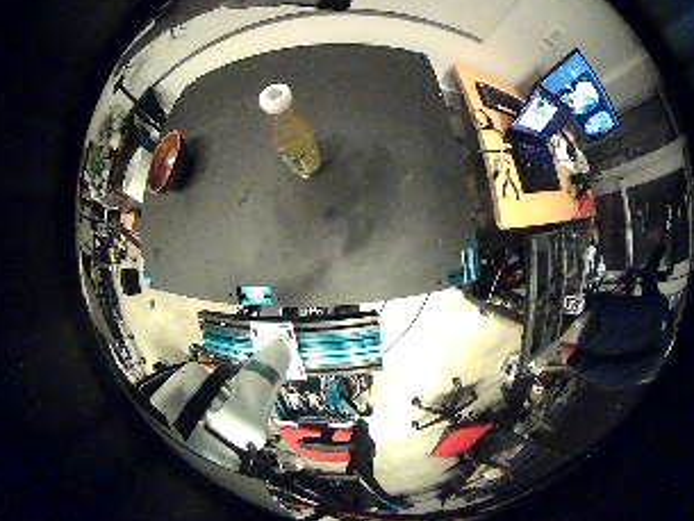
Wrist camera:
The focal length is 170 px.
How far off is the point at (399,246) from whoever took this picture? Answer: 14.9 inches
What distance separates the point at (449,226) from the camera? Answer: 14.6 inches
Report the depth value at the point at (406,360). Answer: 45.4 inches
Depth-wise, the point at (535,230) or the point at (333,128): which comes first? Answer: the point at (333,128)
